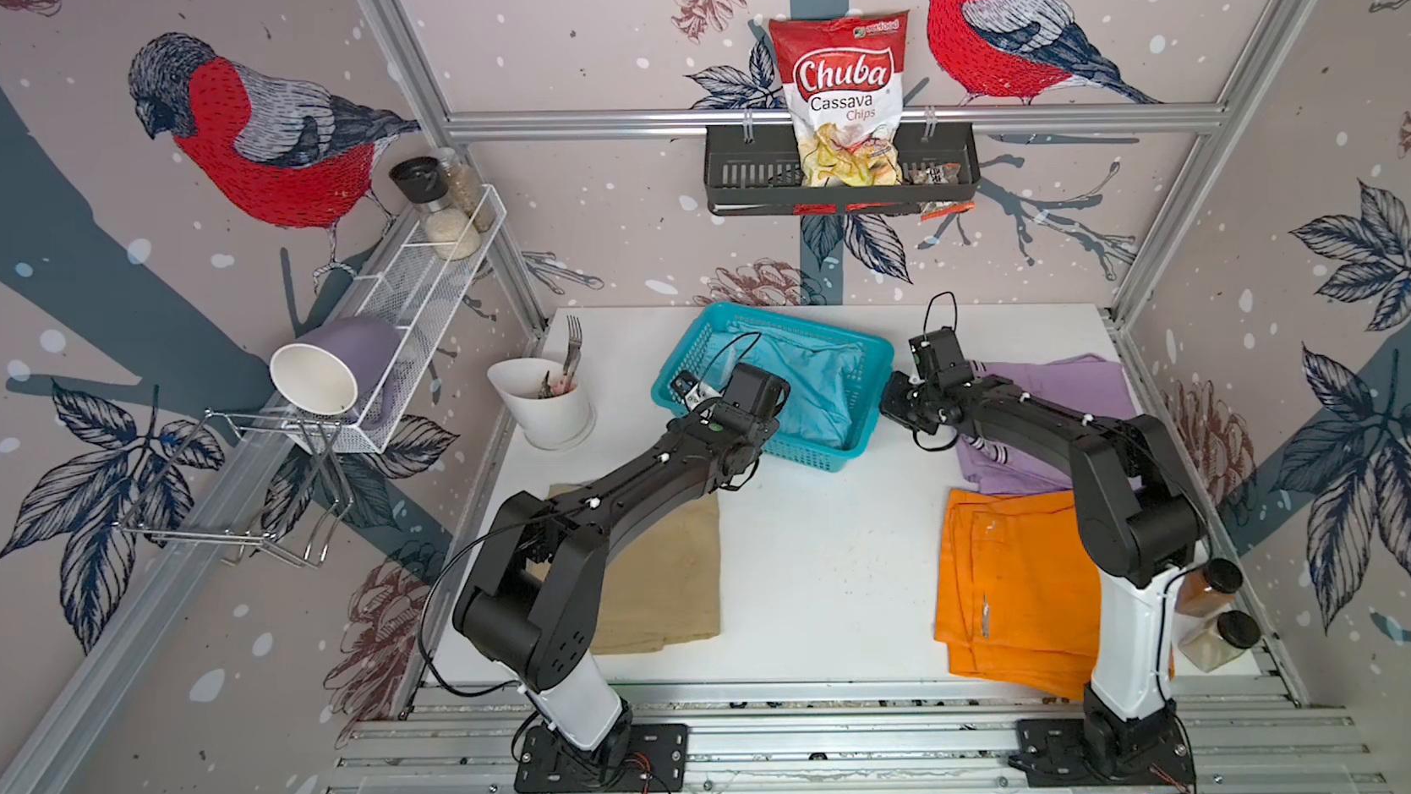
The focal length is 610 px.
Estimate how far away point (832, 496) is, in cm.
98.0
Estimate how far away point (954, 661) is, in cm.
81.8
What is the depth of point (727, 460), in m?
0.66
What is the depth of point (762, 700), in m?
0.81
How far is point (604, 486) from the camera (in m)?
0.54
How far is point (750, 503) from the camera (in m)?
0.96
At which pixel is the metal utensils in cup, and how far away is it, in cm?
(565, 382), 102.0 cm
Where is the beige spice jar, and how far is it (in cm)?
(1225, 640), 75.0 cm
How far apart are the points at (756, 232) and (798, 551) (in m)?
0.58
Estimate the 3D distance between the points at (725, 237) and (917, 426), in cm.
51.3
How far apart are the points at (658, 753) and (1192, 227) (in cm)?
115.2
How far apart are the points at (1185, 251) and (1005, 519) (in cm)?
60.6
